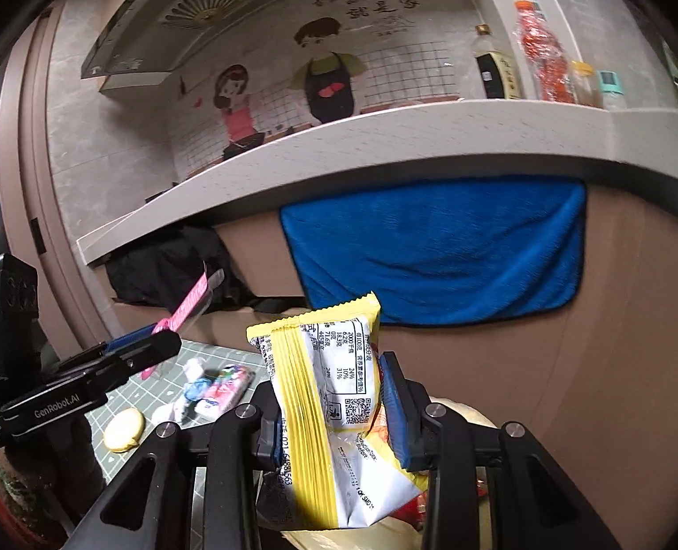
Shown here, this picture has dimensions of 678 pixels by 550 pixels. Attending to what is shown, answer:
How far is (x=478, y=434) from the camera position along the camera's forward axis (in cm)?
6.7

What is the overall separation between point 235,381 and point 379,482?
388 millimetres

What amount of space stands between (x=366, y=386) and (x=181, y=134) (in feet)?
4.496

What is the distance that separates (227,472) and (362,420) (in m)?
0.055

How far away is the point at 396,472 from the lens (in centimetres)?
7.3

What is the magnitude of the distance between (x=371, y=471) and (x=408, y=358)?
0.313 meters

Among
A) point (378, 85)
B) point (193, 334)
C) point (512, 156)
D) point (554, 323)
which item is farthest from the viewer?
point (378, 85)

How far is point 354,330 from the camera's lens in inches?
4.08

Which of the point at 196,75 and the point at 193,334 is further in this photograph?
the point at 196,75

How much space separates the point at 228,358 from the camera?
1.614ft

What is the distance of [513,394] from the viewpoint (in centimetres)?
33.0

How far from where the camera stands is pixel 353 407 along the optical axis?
9.3cm

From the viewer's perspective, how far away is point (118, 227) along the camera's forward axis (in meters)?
0.474

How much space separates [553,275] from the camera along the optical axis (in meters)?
0.237

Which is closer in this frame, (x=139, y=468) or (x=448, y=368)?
(x=139, y=468)

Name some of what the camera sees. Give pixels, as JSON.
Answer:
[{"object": "bin liner", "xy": [465, 414]}]

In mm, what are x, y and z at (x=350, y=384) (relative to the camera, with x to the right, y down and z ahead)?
(4, 41, 96)

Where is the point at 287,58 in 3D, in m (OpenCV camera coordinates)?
(-0.179, -0.761, 0.716)
